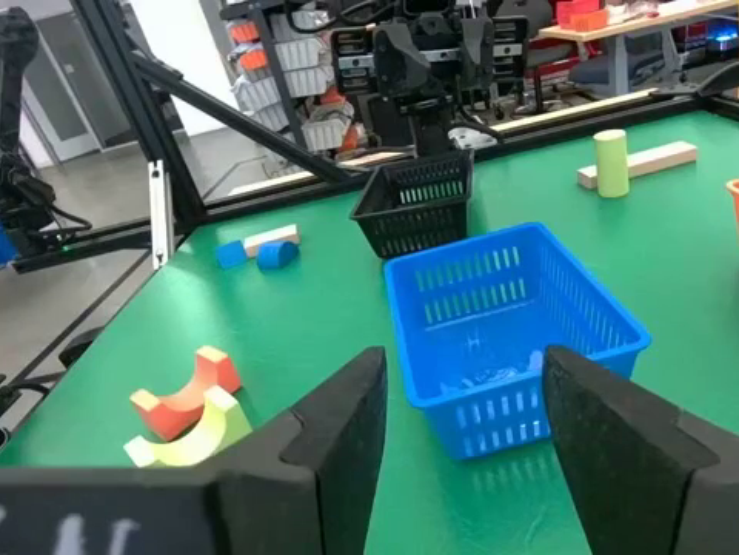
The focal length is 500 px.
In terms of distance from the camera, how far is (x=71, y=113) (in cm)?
458.5

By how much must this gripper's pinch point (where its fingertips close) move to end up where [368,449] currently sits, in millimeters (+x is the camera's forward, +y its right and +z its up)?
(-25, -21, -10)

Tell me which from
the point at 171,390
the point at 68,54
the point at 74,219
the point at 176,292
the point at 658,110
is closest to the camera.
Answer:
the point at 171,390

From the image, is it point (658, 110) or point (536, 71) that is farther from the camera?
point (536, 71)

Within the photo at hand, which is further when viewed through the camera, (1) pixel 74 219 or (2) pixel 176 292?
(1) pixel 74 219

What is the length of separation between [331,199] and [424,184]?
15.5 cm

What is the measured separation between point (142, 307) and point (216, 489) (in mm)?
531

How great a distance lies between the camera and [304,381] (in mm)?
342

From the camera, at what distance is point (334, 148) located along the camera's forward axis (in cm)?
265.3

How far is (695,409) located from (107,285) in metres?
3.326

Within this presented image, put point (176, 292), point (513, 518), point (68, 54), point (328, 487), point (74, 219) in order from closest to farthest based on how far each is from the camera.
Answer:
point (328, 487), point (513, 518), point (176, 292), point (74, 219), point (68, 54)

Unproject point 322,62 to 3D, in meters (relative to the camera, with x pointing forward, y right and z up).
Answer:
(2.408, -0.219, 1.028)

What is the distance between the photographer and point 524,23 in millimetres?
447

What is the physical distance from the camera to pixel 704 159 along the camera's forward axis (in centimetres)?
46.8

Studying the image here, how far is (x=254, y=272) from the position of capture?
0.524 meters

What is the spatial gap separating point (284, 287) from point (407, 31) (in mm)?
256

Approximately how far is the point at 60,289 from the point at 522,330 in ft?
11.598

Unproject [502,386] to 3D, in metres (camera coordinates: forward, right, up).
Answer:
(0.210, 0.058, -0.047)

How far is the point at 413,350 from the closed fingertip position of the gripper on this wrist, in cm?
17.2

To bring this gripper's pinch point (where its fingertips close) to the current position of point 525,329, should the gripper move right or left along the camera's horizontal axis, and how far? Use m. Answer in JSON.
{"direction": "right", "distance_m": 0.082}

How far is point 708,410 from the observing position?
0.748ft

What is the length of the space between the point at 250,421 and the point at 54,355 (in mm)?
2613

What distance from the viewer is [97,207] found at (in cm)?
363.7

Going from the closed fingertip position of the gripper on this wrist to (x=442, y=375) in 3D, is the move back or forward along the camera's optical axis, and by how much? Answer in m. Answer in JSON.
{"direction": "forward", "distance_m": 0.197}

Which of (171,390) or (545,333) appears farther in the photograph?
(171,390)

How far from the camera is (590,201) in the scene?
46.0cm

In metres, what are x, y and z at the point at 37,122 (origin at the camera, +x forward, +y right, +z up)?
(4.461, -2.796, 1.311)
